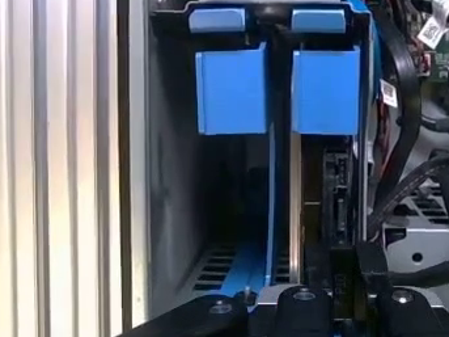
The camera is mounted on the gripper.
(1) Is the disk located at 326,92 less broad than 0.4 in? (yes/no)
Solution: No
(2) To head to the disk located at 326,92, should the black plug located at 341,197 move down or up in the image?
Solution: Up
